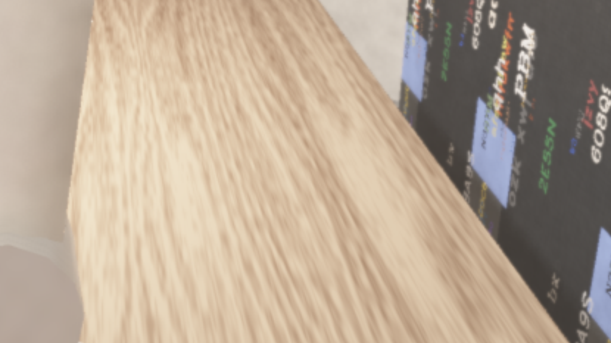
1. Could you estimate how far the spot at [305, 100] is from the camera?
125 cm.
2. Could you estimate how far the spot at [339, 314] is from the camera?
83 cm.
3. Could you estimate how far the spot at [66, 233] is from the camera?
65 cm.
4. Could you estimate how far the spot at [311, 171] is from the camera?
107 cm.
5. Could you estimate how far the spot at [50, 97] is from the camera?
58 cm.
6. Could you estimate how far the spot at [539, 292] is from the camera?
130 cm.
